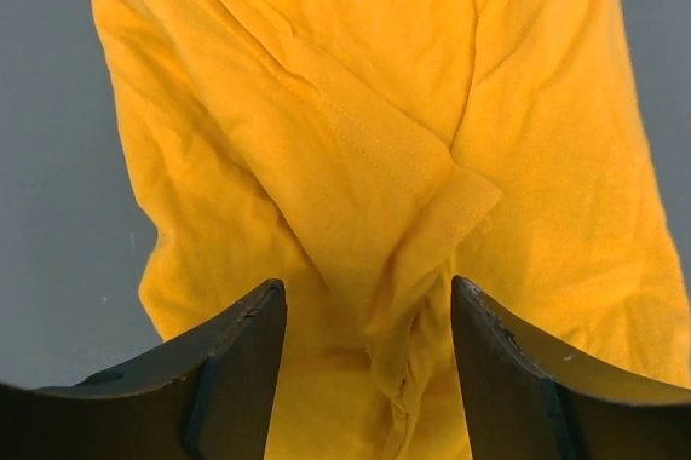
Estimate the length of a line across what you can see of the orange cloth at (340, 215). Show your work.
Actual size ≈ 17.3 cm
Opposite edges: (153, 250), (649, 158)
Size in pixels = sqrt((649 - 153)^2 + (250 - 158)^2) = 504 px
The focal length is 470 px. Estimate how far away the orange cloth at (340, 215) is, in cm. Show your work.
Depth = focal length * actual size / size in pixels = 470 * 17.3 / 504 = 16.1 cm
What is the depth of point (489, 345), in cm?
9.9
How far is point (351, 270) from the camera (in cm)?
14.7
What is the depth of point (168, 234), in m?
0.16
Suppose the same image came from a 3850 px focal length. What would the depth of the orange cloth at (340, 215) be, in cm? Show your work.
Depth = focal length * actual size / size in pixels = 3850 * 17.3 / 504 = 132.2 cm
